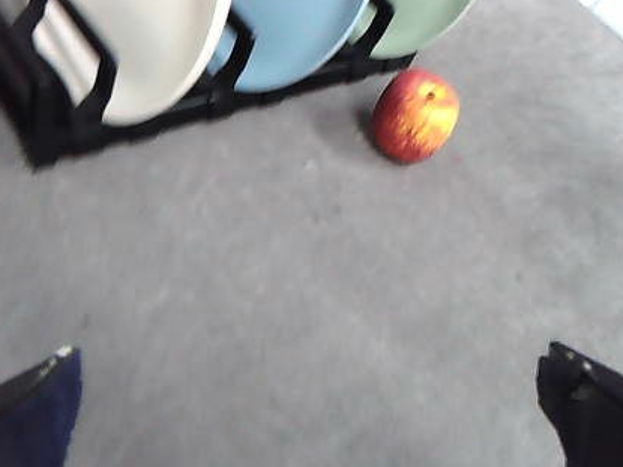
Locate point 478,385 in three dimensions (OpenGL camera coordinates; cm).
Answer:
(12.0, -10.9, -49.1)

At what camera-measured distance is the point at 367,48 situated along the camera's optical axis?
2.138ft

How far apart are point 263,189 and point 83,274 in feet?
0.52

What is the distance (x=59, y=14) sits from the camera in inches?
20.27

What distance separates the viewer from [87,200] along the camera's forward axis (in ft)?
1.54

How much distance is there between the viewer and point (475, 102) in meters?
0.72

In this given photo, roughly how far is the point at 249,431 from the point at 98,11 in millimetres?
327

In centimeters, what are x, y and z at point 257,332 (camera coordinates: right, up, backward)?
(-3.6, -6.6, -45.1)

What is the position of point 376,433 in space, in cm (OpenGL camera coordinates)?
(4.1, -12.8, -43.8)

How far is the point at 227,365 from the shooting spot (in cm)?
42.8

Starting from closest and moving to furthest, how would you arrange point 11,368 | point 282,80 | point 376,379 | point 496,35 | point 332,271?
point 11,368, point 376,379, point 332,271, point 282,80, point 496,35

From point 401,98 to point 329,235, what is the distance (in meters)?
0.14

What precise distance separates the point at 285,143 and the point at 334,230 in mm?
94

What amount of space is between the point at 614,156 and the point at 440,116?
291 millimetres

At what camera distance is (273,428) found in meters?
0.41

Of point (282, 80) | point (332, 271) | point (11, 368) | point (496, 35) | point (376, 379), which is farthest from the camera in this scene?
point (496, 35)

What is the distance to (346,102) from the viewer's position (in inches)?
25.33

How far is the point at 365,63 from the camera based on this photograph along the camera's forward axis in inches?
25.80

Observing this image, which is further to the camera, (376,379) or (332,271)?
(332,271)

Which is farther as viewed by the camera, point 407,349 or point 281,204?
point 281,204

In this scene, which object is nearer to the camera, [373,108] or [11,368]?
[11,368]

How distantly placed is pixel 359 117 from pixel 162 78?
22.4 centimetres

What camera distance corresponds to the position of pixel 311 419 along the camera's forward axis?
1.399 feet
